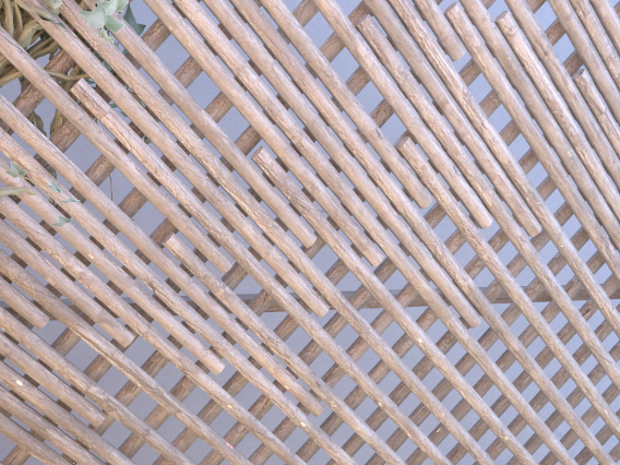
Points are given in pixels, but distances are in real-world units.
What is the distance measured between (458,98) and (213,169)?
532mm

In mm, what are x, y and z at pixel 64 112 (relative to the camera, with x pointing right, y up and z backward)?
(-416, 184, -1742)

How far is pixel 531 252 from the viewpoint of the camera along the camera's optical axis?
2.09 meters

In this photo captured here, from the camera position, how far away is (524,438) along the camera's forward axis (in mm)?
3590

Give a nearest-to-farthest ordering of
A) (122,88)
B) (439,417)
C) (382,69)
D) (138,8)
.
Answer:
(122,88) < (382,69) < (439,417) < (138,8)

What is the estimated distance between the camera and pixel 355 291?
6.71 ft

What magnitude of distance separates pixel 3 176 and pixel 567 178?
116cm

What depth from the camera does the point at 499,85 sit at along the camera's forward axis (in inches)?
79.3

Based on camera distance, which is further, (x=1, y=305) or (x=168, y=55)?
(x=168, y=55)

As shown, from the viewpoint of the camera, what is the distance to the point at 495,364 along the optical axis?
2.10 meters

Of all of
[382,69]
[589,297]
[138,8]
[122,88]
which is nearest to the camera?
[122,88]

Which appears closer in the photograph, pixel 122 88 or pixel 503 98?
pixel 122 88

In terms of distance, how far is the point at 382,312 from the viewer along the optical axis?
81.3 inches

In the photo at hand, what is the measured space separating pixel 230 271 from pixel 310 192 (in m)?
0.23

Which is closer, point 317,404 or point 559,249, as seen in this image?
point 317,404

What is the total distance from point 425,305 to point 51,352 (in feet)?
2.76

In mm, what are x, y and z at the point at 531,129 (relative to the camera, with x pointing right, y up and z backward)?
(474, 210, -2048)

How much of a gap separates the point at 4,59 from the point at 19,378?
21.2 inches

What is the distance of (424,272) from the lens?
2077mm

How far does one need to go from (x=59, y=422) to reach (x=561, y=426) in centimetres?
243

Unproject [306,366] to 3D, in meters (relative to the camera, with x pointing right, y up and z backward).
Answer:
(-0.01, -0.28, -1.94)

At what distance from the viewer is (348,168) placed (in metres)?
1.92

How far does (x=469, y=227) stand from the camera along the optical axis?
79.7 inches
